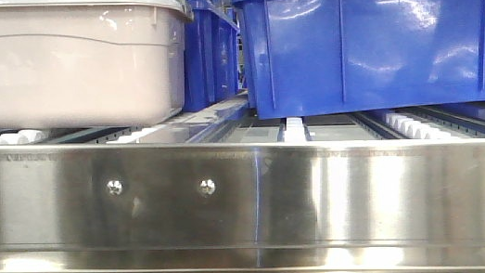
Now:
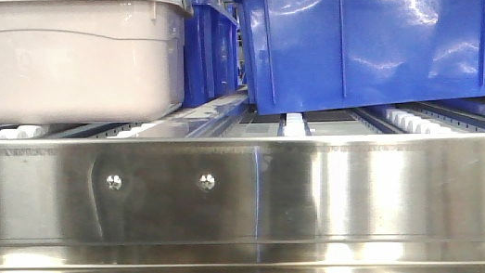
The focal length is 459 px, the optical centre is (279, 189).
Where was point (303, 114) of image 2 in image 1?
[303, 119]
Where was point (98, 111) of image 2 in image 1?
[99, 116]
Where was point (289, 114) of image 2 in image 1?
[289, 119]
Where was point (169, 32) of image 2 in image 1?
[169, 37]
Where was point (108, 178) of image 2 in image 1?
[109, 183]
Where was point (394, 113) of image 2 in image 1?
[394, 118]
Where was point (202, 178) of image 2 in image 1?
[202, 183]
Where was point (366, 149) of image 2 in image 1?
[366, 154]
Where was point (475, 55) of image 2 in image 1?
[474, 59]
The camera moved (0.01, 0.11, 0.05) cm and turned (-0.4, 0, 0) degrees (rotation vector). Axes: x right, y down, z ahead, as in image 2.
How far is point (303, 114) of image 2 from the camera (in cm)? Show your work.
Match in image 1: (303, 119)
Lens distortion: small
Corrected for the turn = (303, 119) rotated by (0.4, 0, 0) degrees = (303, 116)
Parallax in y = 116 - 114 = 2 px, too small to triangulate
Depth by eye ≈ 68.0 cm
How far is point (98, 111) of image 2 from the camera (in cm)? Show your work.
Match in image 1: (99, 116)
Lens distortion: small
Corrected for the turn = (99, 116) rotated by (0.4, 0, 0) degrees = (99, 113)
Parallax in y = 113 - 111 = 2 px, too small to triangulate
Depth by eye ≈ 53.0 cm
